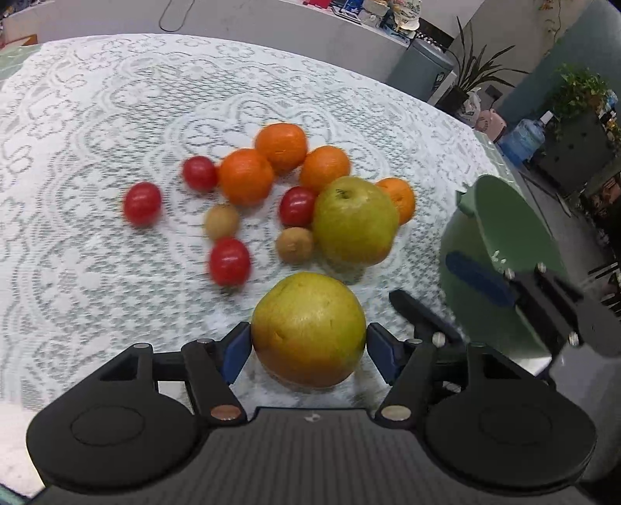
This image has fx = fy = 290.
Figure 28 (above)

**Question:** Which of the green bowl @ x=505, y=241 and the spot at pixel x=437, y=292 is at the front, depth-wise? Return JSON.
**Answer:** {"result": "spot at pixel x=437, y=292"}

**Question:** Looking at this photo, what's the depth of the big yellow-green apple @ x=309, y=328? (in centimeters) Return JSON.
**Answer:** {"result_cm": 11.8}

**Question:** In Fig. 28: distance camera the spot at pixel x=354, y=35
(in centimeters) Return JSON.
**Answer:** {"result_cm": 115.4}

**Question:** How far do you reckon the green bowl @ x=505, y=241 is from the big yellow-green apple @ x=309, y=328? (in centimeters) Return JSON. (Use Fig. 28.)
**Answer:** {"result_cm": 31.6}

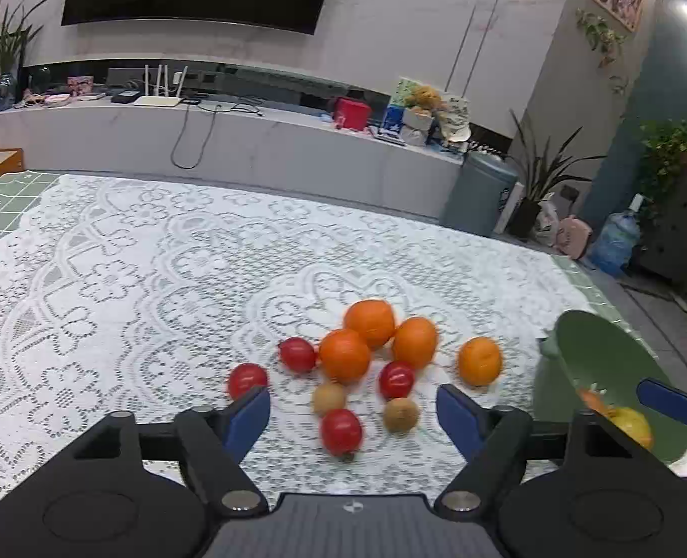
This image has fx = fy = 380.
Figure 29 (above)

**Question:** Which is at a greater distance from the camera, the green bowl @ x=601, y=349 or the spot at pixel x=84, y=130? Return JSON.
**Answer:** {"result": "spot at pixel x=84, y=130"}

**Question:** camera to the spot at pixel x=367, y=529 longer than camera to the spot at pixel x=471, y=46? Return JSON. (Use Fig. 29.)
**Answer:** {"result": false}

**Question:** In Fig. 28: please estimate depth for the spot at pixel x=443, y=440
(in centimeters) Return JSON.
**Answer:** {"result_cm": 4.8}

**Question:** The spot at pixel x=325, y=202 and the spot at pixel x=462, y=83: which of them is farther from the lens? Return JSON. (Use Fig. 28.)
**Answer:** {"result": "spot at pixel x=462, y=83"}

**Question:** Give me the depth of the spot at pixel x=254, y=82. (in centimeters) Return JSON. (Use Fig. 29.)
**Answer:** {"result_cm": 157.9}

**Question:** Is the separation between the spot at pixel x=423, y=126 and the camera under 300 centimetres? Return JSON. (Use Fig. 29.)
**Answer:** {"result": true}

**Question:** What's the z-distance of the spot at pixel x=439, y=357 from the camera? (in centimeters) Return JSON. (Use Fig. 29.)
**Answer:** {"result_cm": 35.9}

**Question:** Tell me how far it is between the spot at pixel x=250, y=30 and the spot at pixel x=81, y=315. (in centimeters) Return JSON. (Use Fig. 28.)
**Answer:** {"result_cm": 150.6}

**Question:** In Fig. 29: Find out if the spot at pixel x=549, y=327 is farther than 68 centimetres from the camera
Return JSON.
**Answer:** {"result": false}

